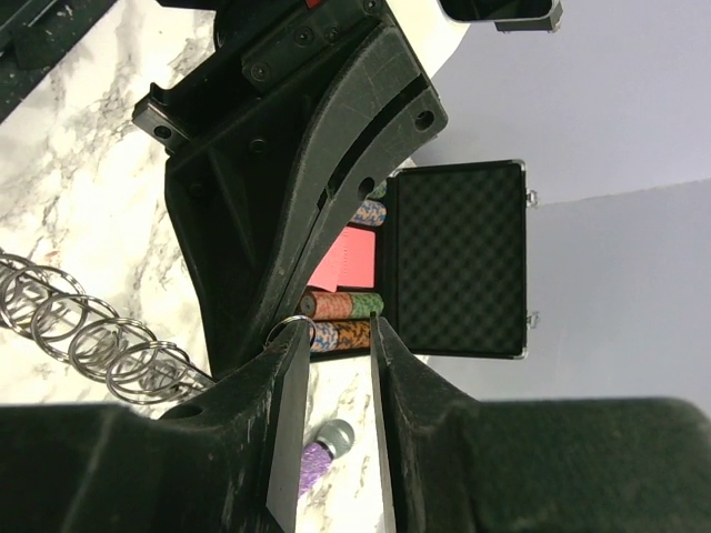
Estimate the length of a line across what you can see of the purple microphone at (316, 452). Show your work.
Physical span ~ 3.8 cm
Endpoints: (309, 445), (329, 465)
Span in pixels = sqrt((329 - 309)**2 + (465 - 445)**2) = 28 px
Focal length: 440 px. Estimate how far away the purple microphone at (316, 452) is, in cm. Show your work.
Depth = focal length * physical span / span in pixels = 440 * 3.8 / 28 = 59.7 cm
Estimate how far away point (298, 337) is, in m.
0.124
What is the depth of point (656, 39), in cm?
54.1
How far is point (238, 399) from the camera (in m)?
0.082
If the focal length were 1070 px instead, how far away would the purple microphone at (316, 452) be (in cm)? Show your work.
Depth = focal length * physical span / span in pixels = 1070 * 3.8 / 28 = 145.2 cm
